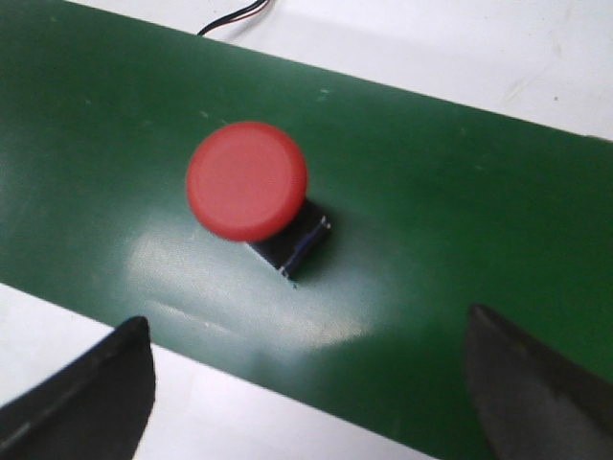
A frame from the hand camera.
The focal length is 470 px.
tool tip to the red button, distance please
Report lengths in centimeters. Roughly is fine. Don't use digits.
Five centimetres
